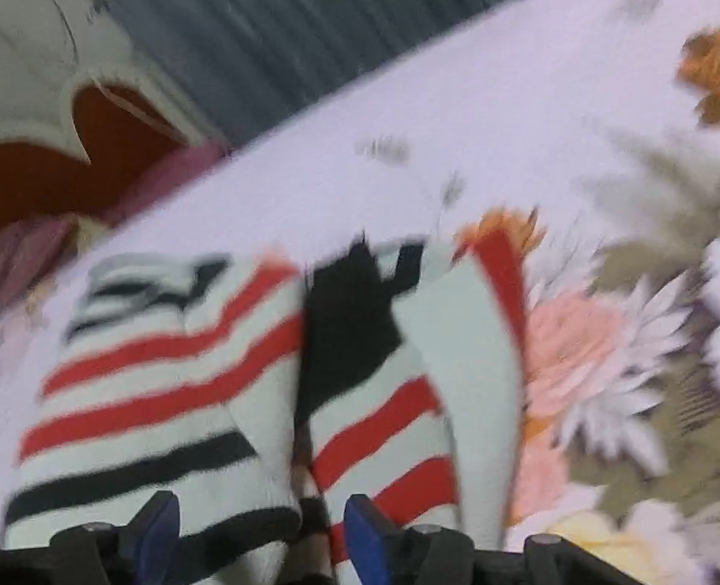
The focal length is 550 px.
nearer item, the point at <450, 582> vs the point at <603, 214>	the point at <450, 582>
range to the point at <112, 225>	1708 millimeters
estimated depth of the point at <390, 44>	1407 millimeters
camera range to the point at <11, 63>	1467 millimeters
more distant: the point at <672, 175> or the point at <376, 81>	the point at <376, 81>
distance the point at <672, 175> to the point at <450, 582>	230 millimeters
the point at <112, 225> → the point at <376, 81> length	1494 millimeters
